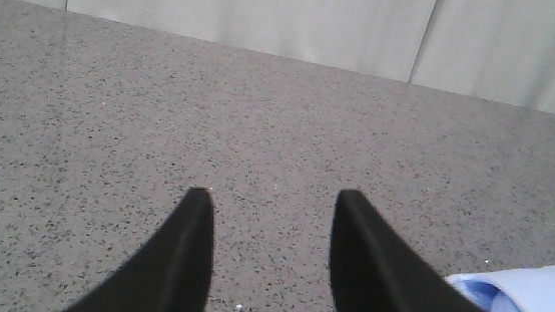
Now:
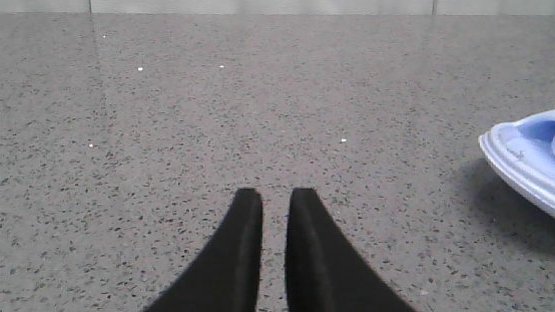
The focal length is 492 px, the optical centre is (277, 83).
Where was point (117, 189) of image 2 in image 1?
[50, 273]
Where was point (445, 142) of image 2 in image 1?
hidden
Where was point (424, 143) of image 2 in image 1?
hidden
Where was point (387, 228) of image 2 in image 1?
out of view
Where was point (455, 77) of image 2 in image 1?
[417, 173]
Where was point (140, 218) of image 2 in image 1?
out of view
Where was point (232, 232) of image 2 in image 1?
on the gripper
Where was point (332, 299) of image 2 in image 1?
on the gripper
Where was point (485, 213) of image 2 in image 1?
out of view
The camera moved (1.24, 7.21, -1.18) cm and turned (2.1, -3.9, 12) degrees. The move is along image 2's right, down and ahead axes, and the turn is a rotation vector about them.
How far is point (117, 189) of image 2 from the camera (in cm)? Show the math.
In image 1: (50, 273)
Lens distortion: small
With the camera's turn undone = (50, 273) rotated by (-2.1, 3.9, -12) degrees = (131, 328)
Disparity in y = 328 − 189 = 139 px
Pixels from centre = 328 − 83 = 245 px
Depth = (focal length × move down − pixels from centre × move ahead) / disparity = (492 × 7.21 − 245 × (-1.18)) / 139 = (3547.32 − (-289.1)) / 139 = 3836.42 / 139 = 27.6 cm
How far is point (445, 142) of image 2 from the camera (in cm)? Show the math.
In image 1: hidden, so can't triangulate
Depth ≈ 33.7 cm
